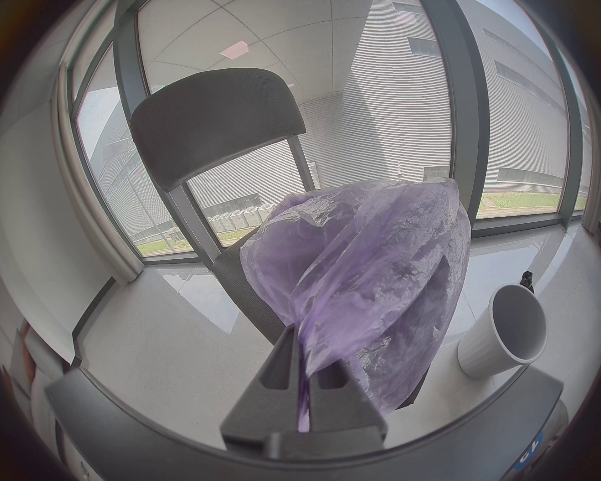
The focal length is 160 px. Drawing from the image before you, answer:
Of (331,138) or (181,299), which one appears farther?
(181,299)

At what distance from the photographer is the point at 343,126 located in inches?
21.89

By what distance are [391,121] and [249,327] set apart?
104.1cm

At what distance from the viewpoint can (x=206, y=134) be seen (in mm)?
235

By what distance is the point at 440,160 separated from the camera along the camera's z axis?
21.22 inches

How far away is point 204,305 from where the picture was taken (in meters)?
0.789

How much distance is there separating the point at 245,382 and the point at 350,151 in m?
0.984

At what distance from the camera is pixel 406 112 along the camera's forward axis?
18.23 inches

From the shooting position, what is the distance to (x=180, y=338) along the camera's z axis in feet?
2.074

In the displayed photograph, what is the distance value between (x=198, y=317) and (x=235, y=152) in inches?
32.83

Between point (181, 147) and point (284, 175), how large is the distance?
0.552 metres

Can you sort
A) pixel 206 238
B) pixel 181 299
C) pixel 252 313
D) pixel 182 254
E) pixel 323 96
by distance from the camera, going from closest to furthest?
pixel 252 313, pixel 206 238, pixel 323 96, pixel 181 299, pixel 182 254

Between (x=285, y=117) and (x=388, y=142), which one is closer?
(x=285, y=117)

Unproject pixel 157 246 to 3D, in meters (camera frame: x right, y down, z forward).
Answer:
(-1.418, 0.054, 1.298)

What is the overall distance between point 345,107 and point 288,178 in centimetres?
39.5

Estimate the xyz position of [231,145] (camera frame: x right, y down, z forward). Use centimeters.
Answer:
(-13.2, -18.8, 27.4)

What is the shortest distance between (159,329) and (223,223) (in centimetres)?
76.8

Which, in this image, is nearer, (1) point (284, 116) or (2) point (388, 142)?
(1) point (284, 116)

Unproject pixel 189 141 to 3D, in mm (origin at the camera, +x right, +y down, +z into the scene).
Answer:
(-190, -172, 218)

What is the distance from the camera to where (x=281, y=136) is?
35.1cm

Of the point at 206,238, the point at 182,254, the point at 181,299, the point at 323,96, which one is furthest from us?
the point at 182,254

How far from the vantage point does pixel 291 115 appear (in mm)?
348

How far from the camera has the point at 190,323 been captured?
70.5 cm
